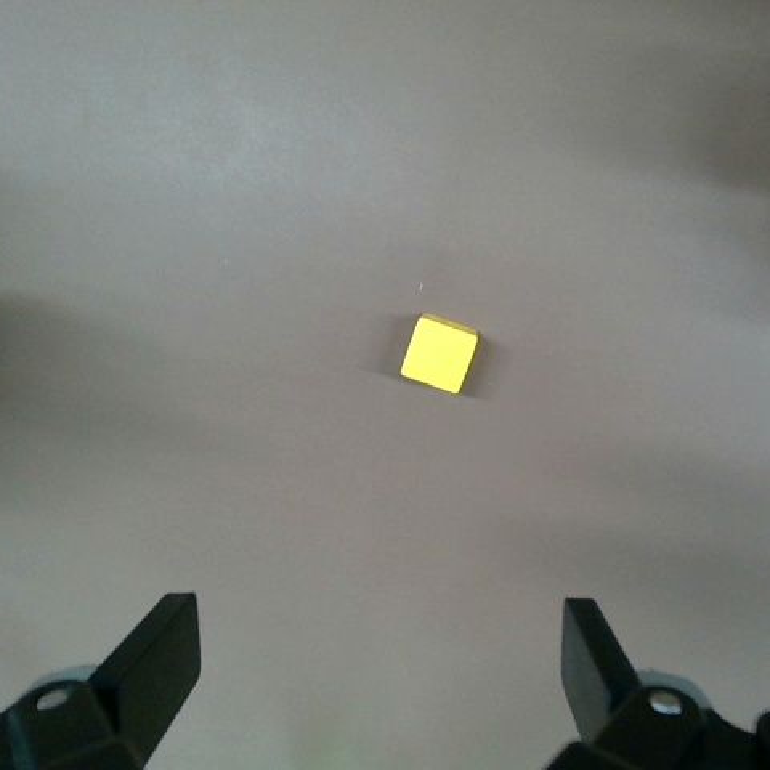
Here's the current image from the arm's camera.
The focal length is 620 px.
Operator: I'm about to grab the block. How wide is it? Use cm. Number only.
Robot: 4.8
